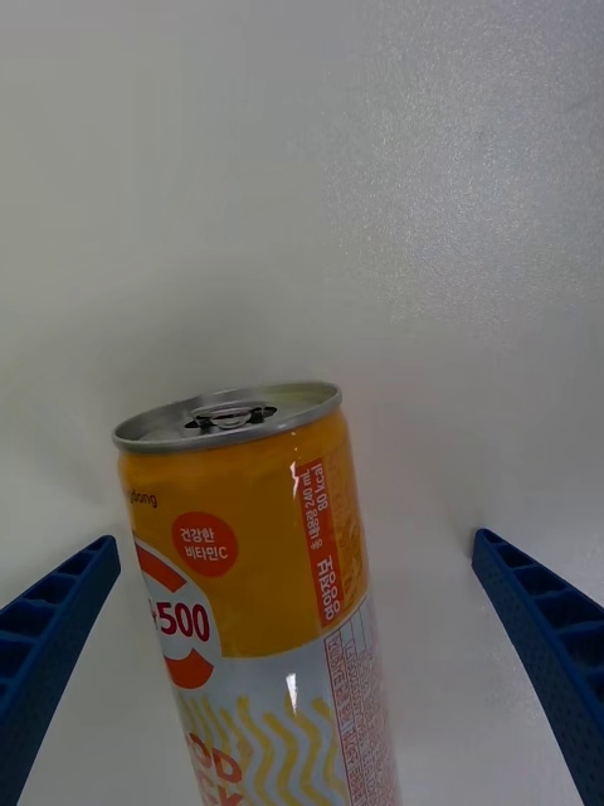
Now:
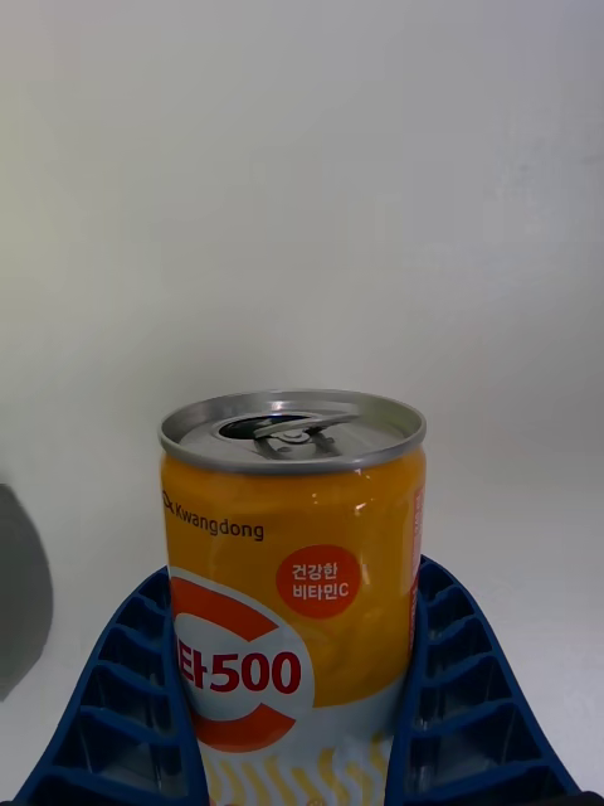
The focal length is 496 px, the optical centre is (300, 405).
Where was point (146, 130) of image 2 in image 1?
out of view
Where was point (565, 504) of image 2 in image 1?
out of view
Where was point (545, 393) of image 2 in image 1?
[583, 466]
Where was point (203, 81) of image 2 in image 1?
out of view
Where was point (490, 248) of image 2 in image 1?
[464, 271]
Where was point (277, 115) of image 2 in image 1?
[112, 131]
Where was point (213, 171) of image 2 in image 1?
[42, 230]
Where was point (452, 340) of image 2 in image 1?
[433, 412]
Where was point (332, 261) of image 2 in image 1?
[239, 328]
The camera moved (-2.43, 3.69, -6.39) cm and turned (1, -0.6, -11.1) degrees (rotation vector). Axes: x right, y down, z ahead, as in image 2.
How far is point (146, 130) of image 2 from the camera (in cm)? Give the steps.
Same point in image 1: out of view, so can't triangulate
Estimated depth: about 20.5 cm
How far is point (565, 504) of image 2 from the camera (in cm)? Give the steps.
Same point in image 1: out of view, so can't triangulate
Estimated depth: about 19.7 cm
